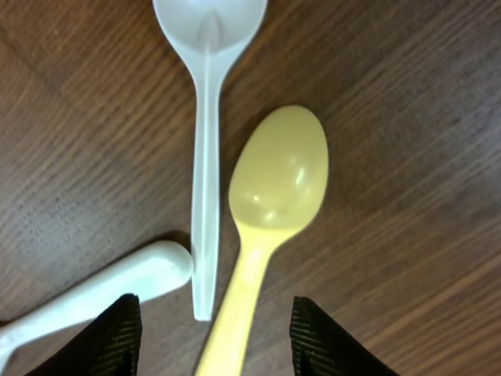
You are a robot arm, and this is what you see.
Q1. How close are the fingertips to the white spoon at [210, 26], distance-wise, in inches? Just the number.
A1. 3.5

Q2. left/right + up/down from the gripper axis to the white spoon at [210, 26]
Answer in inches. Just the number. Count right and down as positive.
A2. -0.1, -2.9

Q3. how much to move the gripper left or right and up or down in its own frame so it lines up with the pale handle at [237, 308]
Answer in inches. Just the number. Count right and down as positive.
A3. 0.4, 1.4

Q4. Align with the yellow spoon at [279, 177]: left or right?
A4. right

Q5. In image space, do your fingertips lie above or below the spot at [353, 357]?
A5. above

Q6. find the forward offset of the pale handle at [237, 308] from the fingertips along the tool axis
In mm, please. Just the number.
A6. 38

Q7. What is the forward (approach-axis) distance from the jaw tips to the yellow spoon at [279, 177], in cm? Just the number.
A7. 3.7

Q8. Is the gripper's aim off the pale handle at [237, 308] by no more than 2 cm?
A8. nope

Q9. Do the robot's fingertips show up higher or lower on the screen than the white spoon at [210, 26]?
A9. lower

